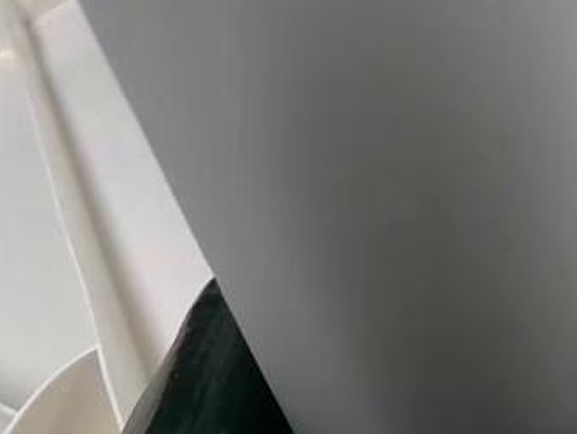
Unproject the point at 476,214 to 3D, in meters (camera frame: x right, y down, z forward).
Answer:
(0.014, 0.000, 0.050)

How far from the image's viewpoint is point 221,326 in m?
0.069

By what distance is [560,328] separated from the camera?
0.175 feet

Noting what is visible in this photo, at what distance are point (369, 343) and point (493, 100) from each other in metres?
0.021

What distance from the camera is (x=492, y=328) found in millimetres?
52

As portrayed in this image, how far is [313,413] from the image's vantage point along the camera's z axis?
0.062 metres

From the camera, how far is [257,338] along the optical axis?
6.0 centimetres

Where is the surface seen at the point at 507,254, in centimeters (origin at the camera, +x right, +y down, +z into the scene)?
(1.6, 0.3, 5.0)

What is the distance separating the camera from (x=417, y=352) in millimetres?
54

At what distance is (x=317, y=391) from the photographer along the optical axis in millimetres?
60

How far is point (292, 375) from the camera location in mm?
60

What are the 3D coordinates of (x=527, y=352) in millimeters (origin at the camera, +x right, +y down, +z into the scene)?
(18, 11, 53)

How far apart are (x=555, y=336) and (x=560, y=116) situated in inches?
0.68

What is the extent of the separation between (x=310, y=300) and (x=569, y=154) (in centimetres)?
2.2

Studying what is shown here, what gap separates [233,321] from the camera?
2.72 inches
